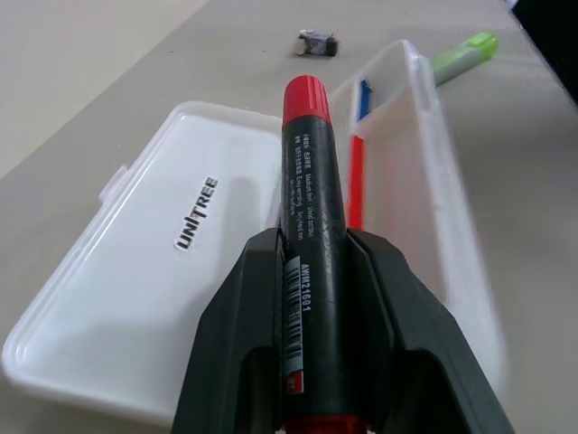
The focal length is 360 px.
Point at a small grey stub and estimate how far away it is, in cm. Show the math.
Location: (318, 42)
Opposite edges: (296, 42), (338, 45)
Apparent span = sqrt((338 - 296)**2 + (45 - 42)**2) = 42 px
Actual span ~ 4.1 cm
Distance = focal length * actual span / apparent span = 360 * 4.1 / 42 = 35.1 cm
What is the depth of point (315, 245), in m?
0.085
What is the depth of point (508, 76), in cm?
31.6
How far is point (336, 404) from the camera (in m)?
0.064
